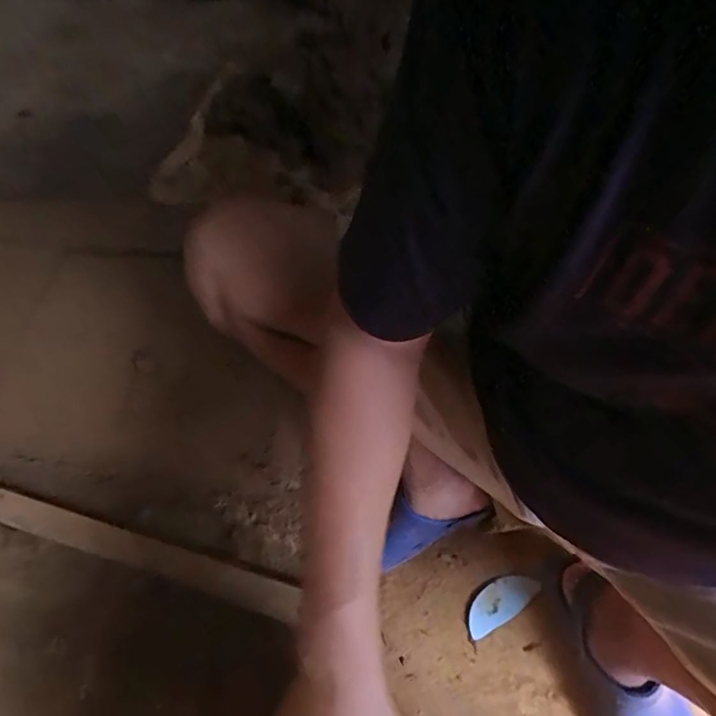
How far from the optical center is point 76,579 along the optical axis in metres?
0.66

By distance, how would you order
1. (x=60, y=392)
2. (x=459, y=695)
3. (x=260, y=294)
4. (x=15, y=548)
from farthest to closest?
(x=60, y=392), (x=15, y=548), (x=459, y=695), (x=260, y=294)

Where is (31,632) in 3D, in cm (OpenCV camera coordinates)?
(-45.4, 38.1, 65.2)

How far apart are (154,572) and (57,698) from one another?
7.75 inches

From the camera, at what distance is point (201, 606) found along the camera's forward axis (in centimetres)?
63.2

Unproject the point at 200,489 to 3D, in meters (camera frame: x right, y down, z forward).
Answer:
(-0.243, 0.202, 0.721)

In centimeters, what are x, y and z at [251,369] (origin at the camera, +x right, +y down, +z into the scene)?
(-15.4, 1.6, 67.6)

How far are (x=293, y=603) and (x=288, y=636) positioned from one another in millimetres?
40

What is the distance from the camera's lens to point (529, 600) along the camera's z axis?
65.9 cm

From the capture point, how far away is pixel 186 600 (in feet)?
2.08

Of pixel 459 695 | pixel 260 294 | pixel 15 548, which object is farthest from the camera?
pixel 15 548

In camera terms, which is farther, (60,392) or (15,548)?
(60,392)

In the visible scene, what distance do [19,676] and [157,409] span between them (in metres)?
0.39

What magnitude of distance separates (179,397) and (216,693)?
1.286 feet

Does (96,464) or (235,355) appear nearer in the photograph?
(235,355)

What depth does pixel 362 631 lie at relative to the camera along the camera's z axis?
311 mm

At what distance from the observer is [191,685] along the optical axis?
60.6 cm

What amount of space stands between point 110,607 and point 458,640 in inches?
18.84

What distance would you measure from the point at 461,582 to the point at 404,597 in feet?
0.28

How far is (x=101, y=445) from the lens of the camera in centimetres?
74.3

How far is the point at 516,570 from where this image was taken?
68.1cm

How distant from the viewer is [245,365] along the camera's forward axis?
0.68 metres

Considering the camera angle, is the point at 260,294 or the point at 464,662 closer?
the point at 260,294
